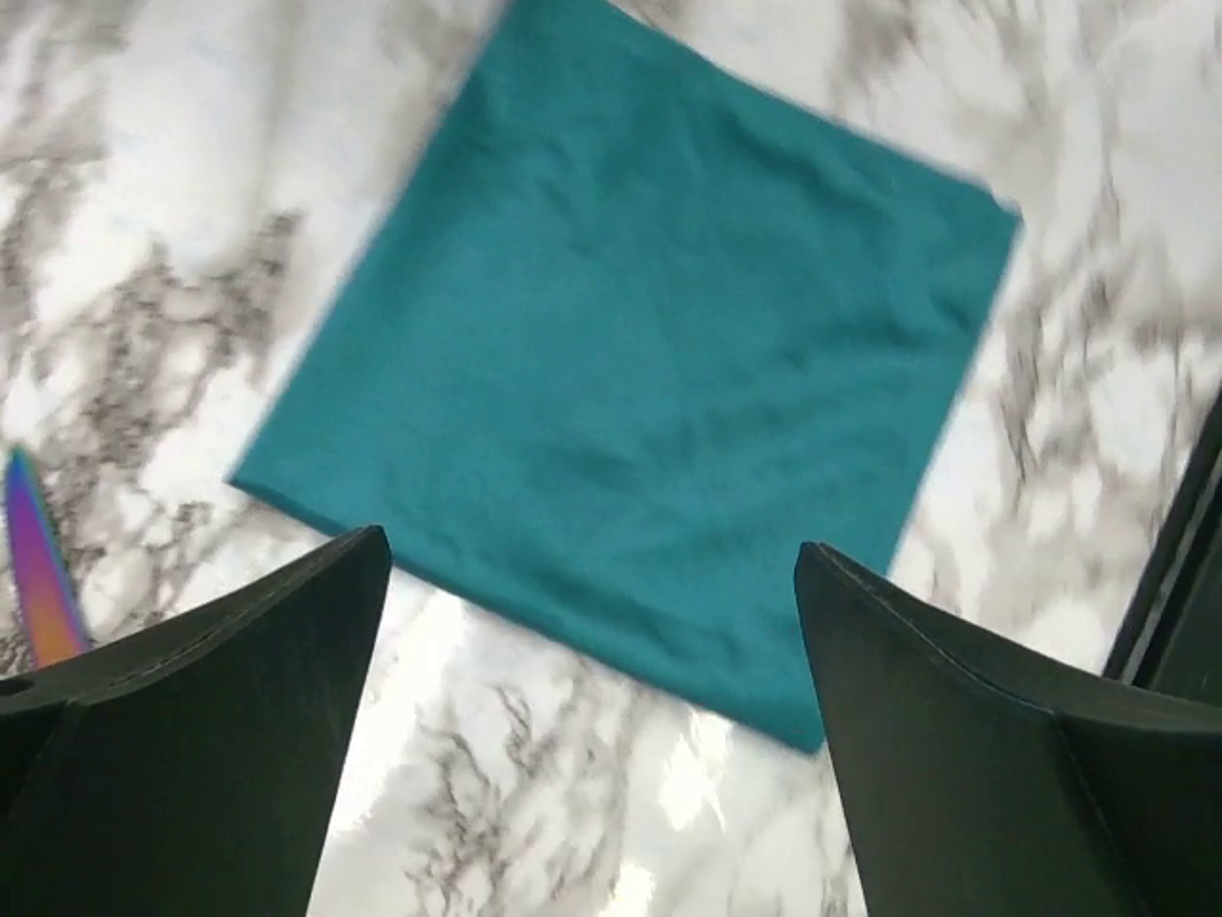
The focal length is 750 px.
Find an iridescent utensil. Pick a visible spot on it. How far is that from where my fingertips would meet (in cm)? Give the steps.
Where the fingertips would meet: pixel (583, 562), depth ≈ 14.9 cm
Iridescent utensil: pixel (39, 562), depth ≈ 27.9 cm
Ahead = object depth - fingertip depth = 27.9 - 14.9 = 13.0 cm
Right of the fingertips ≈ -21.1 cm
Down from the fingertips ≈ 1.7 cm
Straight-line distance = √(ahead² + right² + down²) = √(13.0² + (-21.1)² + 1.7²) = 24.8 cm
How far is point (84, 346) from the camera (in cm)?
28.9
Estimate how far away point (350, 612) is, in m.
0.133
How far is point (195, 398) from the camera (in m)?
0.290
